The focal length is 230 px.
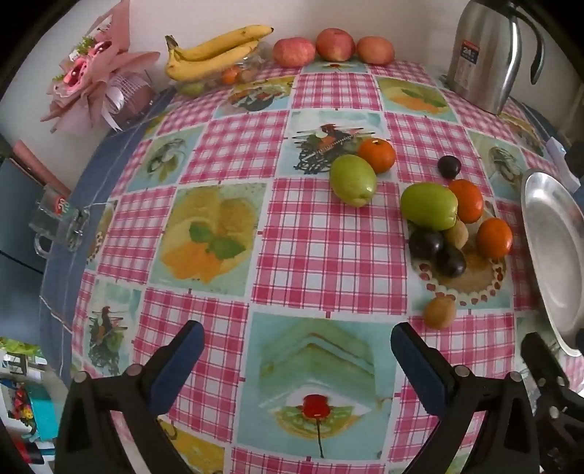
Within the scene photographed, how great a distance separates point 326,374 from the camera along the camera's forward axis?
0.482 feet

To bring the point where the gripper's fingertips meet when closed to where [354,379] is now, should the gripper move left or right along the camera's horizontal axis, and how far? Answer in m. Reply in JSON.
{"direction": "right", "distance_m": 0.043}

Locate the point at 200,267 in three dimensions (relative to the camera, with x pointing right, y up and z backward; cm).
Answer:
(-8.8, -0.9, -19.4)

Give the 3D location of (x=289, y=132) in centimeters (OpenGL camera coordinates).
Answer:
(-0.8, 14.8, -23.8)

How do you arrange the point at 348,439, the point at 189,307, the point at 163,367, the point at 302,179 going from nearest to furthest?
the point at 163,367 < the point at 348,439 < the point at 189,307 < the point at 302,179

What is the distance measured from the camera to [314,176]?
0.689 ft

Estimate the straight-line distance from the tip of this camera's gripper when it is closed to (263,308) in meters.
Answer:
0.049

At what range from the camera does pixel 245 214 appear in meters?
0.207

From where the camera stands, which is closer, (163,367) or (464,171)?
(163,367)

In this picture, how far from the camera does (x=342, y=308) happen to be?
0.538 ft

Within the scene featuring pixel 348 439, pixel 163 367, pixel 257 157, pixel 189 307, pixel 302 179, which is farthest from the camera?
pixel 257 157

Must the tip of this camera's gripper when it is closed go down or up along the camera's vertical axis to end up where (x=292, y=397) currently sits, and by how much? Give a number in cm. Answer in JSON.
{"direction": "down", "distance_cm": 7.0}

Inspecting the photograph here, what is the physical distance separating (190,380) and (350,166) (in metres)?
0.225

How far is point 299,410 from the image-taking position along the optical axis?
0.455ft

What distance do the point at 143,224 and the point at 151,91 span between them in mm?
446

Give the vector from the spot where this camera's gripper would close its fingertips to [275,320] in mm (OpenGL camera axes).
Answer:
(-16, -14, -37)

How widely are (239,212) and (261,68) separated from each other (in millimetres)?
341

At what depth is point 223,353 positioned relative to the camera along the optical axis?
16.3 cm

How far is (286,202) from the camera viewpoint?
20.4 cm

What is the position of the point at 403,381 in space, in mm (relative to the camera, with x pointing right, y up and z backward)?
(81, -94, -135)

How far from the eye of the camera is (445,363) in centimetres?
6.5

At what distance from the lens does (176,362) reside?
0.238 ft

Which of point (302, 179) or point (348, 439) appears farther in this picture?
point (302, 179)

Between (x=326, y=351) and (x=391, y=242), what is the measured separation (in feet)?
0.335

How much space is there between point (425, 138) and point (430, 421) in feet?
0.960

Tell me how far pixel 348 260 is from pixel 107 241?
12.42 inches

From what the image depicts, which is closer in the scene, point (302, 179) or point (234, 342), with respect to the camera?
point (234, 342)
